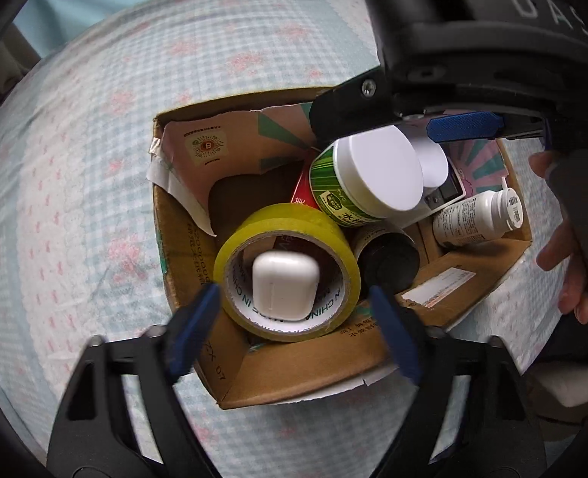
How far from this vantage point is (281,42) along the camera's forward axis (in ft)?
0.782

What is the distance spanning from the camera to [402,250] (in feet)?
0.535

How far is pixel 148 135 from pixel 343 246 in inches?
8.59

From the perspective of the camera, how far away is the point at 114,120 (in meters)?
0.184

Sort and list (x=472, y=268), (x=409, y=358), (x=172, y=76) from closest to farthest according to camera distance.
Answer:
(x=409, y=358)
(x=472, y=268)
(x=172, y=76)

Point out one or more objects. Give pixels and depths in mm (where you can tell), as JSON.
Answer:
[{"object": "yellow tape roll", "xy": [255, 234], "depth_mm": 121}, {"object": "white earbud case", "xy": [285, 285]}, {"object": "cardboard box", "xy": [293, 365], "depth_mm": 119}, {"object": "red packet", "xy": [302, 189]}, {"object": "black-capped jar", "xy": [389, 259], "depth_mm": 161}, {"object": "white pill bottle", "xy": [475, 215], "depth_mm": 167}]

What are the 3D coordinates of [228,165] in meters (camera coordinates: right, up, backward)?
(-0.054, 0.060, -0.180)

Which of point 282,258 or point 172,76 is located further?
point 172,76

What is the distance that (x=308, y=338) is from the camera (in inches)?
5.77

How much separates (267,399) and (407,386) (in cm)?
18.0

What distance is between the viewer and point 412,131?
17.1 cm

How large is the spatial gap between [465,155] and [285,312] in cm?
26.8

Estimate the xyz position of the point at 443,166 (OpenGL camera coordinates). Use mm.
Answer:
(133, 64, -169)

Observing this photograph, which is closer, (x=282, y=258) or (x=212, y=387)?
(x=212, y=387)

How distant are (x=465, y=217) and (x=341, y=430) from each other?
240 millimetres

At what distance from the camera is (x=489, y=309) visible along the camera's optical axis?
0.713ft

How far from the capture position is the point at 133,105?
0.191m

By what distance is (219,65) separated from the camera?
216 mm
